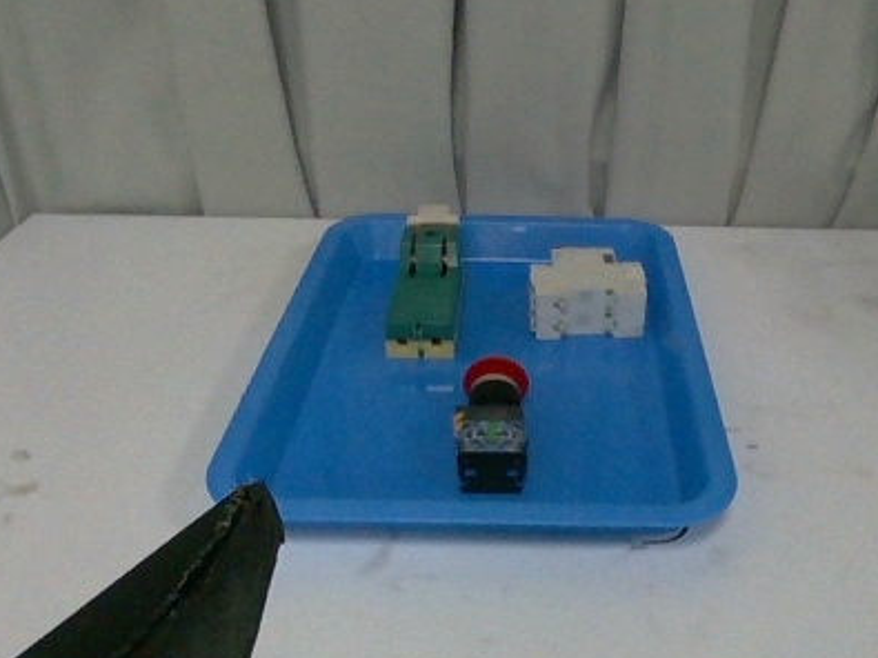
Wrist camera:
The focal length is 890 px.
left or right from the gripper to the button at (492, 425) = left
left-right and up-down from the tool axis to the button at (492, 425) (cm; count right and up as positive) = [-3.4, -21.5]
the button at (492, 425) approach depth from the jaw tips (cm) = 29.4
